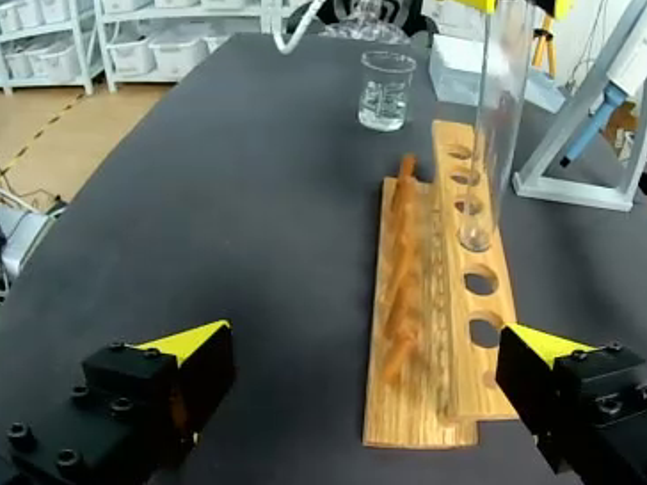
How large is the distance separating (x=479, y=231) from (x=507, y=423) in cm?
13.3

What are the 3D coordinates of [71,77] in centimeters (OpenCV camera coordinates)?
(-180.7, -106.1, 200.3)

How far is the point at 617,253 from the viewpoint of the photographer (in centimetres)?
30.0

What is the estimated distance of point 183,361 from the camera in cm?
8.6

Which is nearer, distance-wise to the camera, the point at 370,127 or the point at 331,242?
the point at 331,242

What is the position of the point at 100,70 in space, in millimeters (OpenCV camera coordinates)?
(-1620, -1134, 2102)

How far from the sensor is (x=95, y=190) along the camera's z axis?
0.35 m

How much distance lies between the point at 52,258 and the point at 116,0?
2157mm

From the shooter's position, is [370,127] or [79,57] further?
[79,57]

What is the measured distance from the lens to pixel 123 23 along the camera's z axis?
6.450ft

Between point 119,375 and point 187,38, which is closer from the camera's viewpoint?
point 119,375

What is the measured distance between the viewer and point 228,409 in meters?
0.22

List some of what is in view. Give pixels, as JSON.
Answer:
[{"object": "small clear glass beaker", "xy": [388, 89]}]

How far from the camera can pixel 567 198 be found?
34.8 centimetres

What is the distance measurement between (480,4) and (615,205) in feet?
1.23

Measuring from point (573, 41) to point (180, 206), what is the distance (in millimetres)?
2587

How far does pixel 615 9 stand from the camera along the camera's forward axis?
4.978ft

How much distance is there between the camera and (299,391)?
8.96 inches
